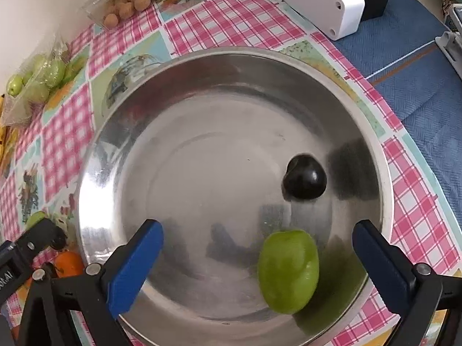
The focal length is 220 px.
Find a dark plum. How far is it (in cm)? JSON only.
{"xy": [304, 182], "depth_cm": 13.6}
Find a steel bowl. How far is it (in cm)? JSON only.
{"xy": [141, 97], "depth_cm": 16.9}
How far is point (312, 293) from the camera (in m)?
0.11
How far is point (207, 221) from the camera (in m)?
0.16
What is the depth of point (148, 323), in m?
0.12
